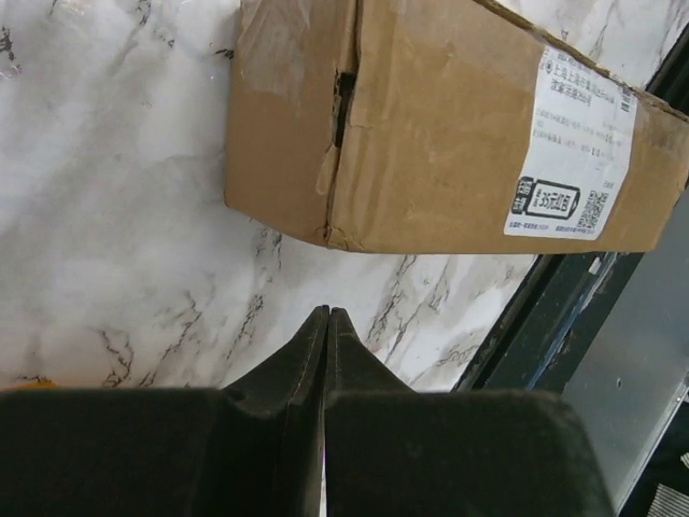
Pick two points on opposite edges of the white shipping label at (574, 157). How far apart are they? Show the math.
True size ≈ 6.3 cm
Endpoints: (557, 237), (593, 71)
Apparent size = sqrt((593 - 557)^2 + (237 - 71)^2) = 170 px
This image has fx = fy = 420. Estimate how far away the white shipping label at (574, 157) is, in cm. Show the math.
Depth = focal length * true size / apparent size = 420 * 6.3 / 170 = 15.6 cm
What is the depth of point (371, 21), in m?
0.092
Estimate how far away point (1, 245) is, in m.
0.128
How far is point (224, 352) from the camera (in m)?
0.183
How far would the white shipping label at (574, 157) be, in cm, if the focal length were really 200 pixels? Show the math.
Depth = focal length * true size / apparent size = 200 * 6.3 / 170 = 7.4 cm
